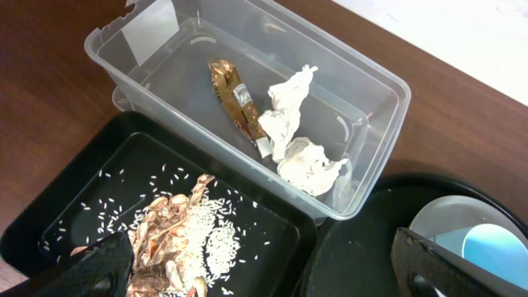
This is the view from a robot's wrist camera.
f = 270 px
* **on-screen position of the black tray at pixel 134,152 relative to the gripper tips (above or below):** above
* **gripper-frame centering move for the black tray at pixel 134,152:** left: 16.1 cm and down: 7.8 cm
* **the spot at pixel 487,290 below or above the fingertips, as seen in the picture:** below
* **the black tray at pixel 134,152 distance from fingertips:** 28.8 cm
